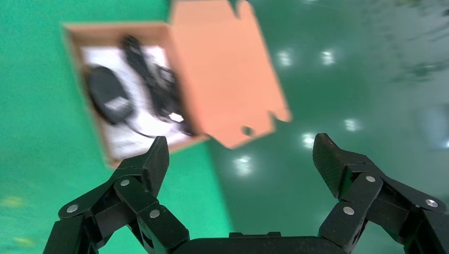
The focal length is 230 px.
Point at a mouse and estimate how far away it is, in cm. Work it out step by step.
Location: (109, 97)
Opposite edges: (93, 68), (123, 122)
Size in pixels = sqrt((123 - 93)^2 + (122 - 68)^2) = 62 px
Physical size: about 10.5 cm
Depth = focal length * physical size / size in pixels = 230 * 10.5 / 62 = 39.0 cm
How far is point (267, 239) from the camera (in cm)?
6.8
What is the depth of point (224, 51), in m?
0.477
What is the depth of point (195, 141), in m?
0.471
